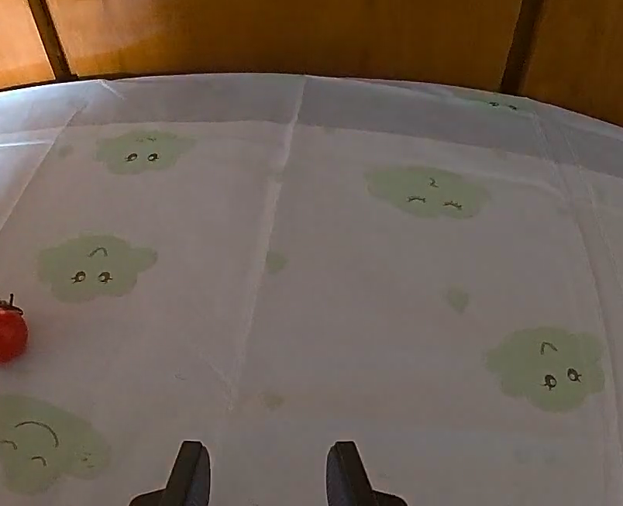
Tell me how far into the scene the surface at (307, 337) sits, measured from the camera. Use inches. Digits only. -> 8
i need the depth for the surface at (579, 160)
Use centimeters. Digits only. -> 30
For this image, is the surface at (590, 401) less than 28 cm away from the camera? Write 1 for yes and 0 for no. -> 1
